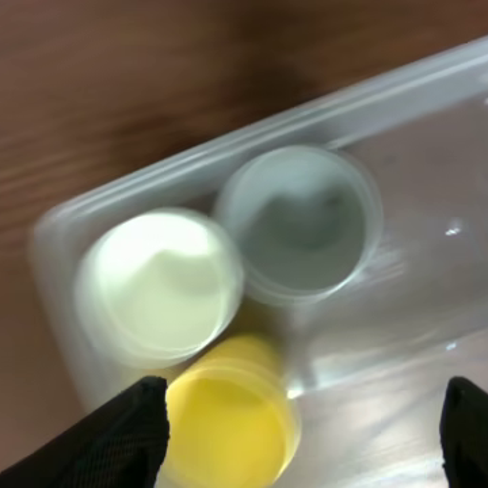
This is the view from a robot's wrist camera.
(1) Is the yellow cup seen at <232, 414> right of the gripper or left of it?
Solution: left
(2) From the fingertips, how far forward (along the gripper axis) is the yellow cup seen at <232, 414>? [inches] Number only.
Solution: 3.8
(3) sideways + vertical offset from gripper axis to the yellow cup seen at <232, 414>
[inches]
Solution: left: 1.3, down: 4.3
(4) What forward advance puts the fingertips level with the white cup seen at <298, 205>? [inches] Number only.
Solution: 5.7
